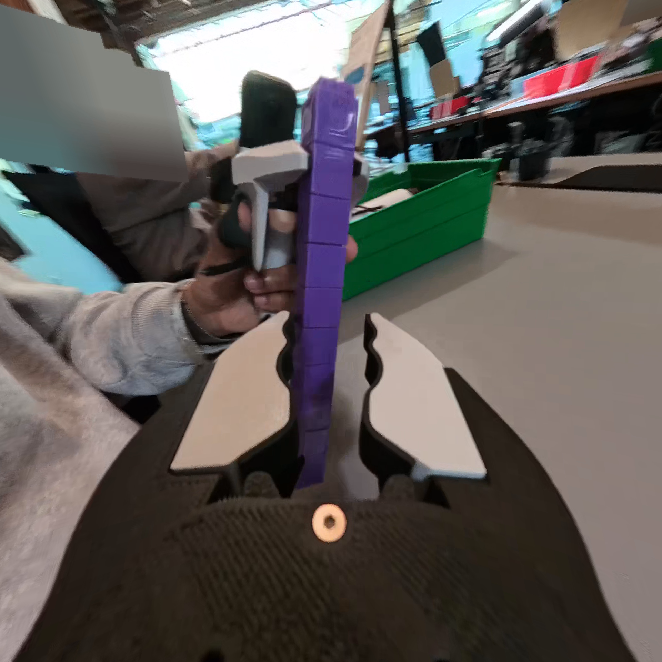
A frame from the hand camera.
Measured from the camera, the green bin at (422, 214) is 36.0 cm away.
The spot at (553, 176) has a depth from the camera of 54.4 cm.
The spot at (135, 24) appears at a camera distance of 412.0 cm.
Relative to the camera, the spot at (408, 112) sits at a depth of 481.3 cm.
The camera is separated from the spot at (249, 234) by 16.6 cm.
The camera is separated from the spot at (376, 602) by 4.2 cm.
Depth-wise, of the spot at (301, 208) and the spot at (266, 282), the nearer is the spot at (301, 208).
